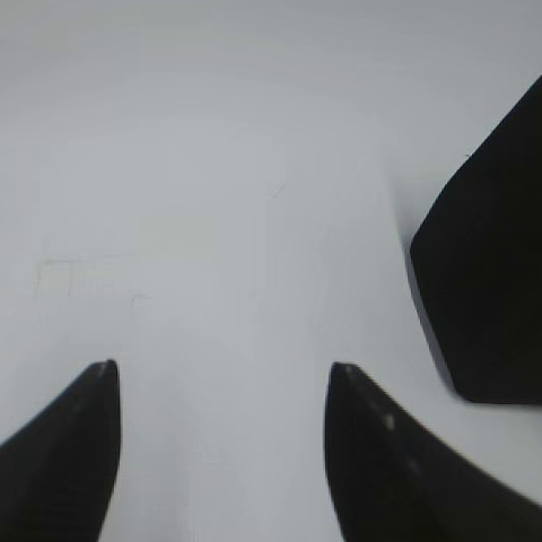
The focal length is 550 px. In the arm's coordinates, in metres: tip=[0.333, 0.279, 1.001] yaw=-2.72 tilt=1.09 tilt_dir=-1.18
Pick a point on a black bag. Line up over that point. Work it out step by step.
Black bag: pixel (500, 271)
Where the gripper would land: below the image
Gap right in the image ≈ 0.152 m
Gap up in the image ≈ 0.134 m
Image right, in the arm's axes = (cos(yaw), sin(yaw)) = (cos(-2.72), sin(-2.72)) = (-0.912, -0.409)
Image up, in the arm's axes = (-sin(yaw), cos(yaw)) = (0.409, -0.912)
Move = gap right × image right + gap up × image up = 0.152 × (-0.912, -0.409) + 0.134 × (0.409, -0.912) = (-0.084, -0.184) m
New position = tip + move = (0.333, 0.279) + (-0.084, -0.184) = (0.249, 0.095) m
Distance to move = √((-0.084)² + (-0.184)²) = 0.202 m
Lined up to begin with (within 0.02 m)? 0.202 ≥ 0.02, so no
